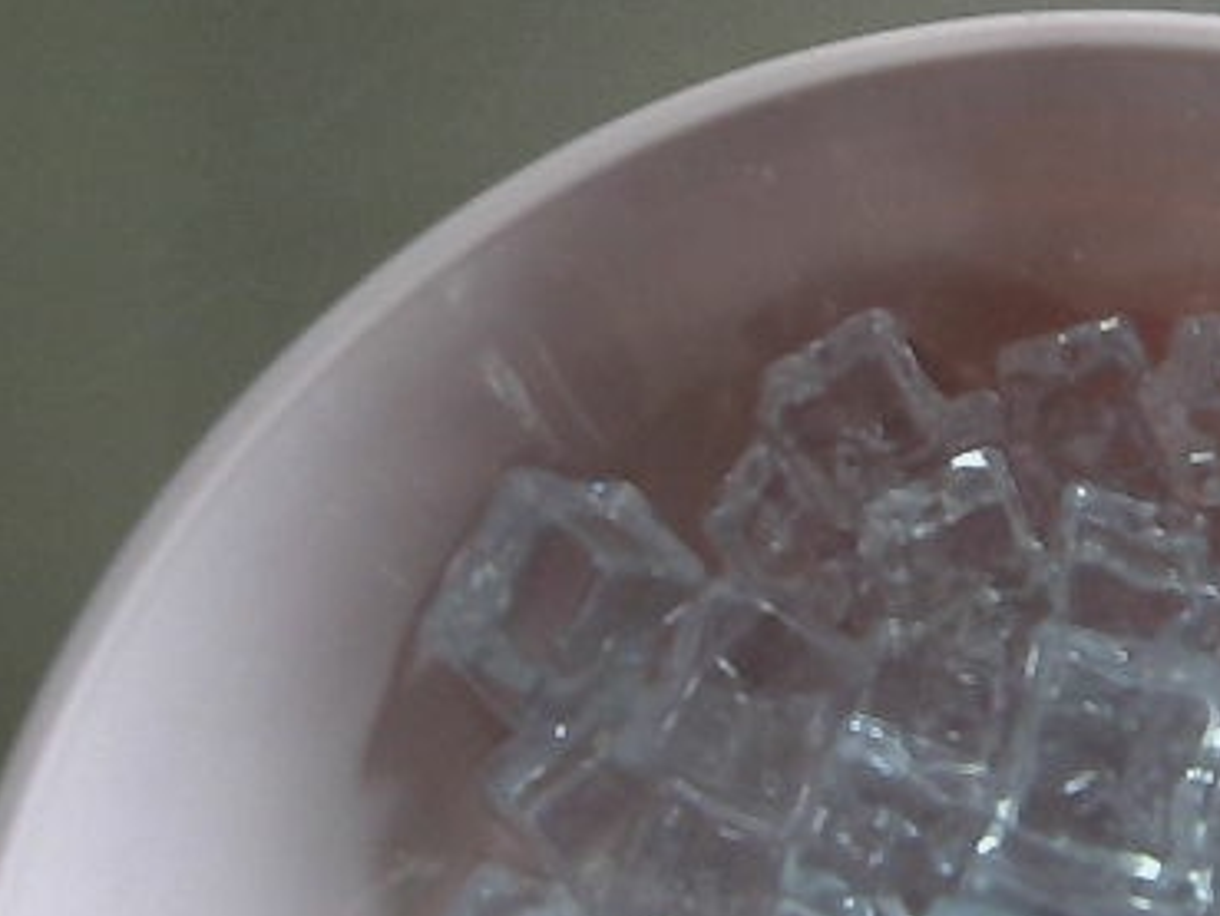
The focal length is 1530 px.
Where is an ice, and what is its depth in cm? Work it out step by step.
Position in the image: (567, 570)
Opposite edges: (478, 688), (634, 487)
Span in pixels = sqrt((634 - 478)**2 + (688 - 487)**2) = 254 px
Actual span ~ 3.1 cm
Depth = focal length * actual span / span in pixels = 1530 * 3.1 / 254 = 18.7 cm
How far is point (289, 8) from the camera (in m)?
0.24
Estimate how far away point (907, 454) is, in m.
0.19
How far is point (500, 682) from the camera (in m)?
0.19
